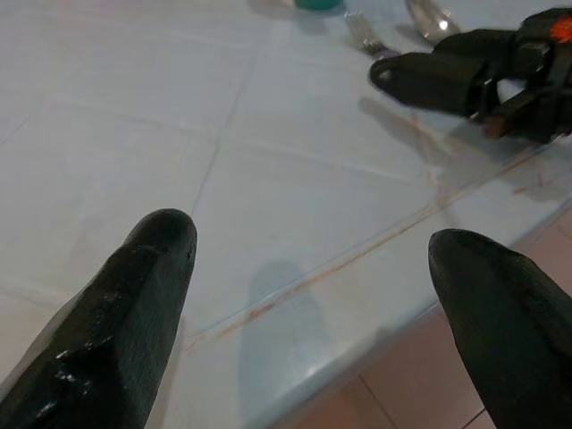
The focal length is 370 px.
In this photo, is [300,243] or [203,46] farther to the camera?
[203,46]

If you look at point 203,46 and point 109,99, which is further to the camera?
point 203,46

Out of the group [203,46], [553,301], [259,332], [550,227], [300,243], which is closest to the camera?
[553,301]

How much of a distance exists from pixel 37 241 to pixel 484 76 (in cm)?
22.2

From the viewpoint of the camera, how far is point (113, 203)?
16.5 cm

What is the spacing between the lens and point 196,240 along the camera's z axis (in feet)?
0.339

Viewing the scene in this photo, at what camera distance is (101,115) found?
0.209 m

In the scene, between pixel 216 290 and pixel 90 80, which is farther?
pixel 90 80

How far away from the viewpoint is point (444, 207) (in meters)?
0.179

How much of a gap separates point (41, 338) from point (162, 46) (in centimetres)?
26.1

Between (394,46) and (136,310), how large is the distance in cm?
29.5

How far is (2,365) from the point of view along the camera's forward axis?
0.117 m

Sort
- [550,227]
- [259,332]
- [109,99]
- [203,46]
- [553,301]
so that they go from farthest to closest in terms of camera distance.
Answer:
[203,46] > [109,99] > [550,227] > [259,332] > [553,301]

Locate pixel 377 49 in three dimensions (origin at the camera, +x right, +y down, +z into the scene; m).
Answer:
(0.069, -0.129, 0.285)

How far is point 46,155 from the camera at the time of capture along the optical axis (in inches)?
7.29

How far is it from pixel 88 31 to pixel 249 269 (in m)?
0.256

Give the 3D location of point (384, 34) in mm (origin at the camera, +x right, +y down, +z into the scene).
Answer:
(80, -151, 305)

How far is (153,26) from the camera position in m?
0.294

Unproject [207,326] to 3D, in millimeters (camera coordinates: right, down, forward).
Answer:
(-30, 41, 131)

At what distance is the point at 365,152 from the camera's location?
0.201 metres

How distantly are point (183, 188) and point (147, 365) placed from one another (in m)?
0.115

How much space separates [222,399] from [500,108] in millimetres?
184

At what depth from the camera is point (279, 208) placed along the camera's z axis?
0.171 m
